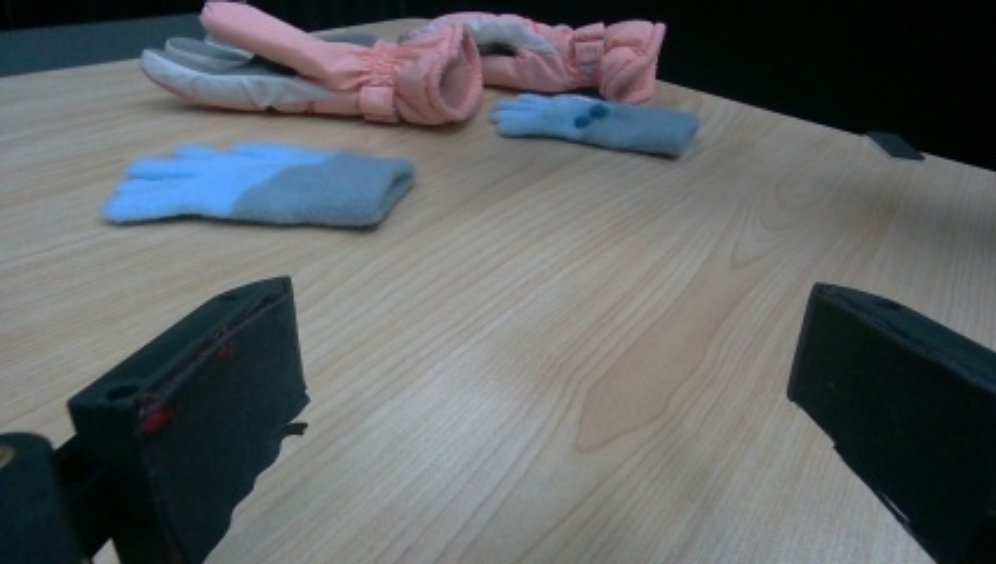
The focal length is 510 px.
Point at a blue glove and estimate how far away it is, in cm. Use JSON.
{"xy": [285, 184], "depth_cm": 23.9}
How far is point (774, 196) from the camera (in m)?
0.291
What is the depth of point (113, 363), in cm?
16.2
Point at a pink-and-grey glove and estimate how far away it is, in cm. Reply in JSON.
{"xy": [541, 57], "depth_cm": 37.9}
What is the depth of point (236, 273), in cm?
20.4
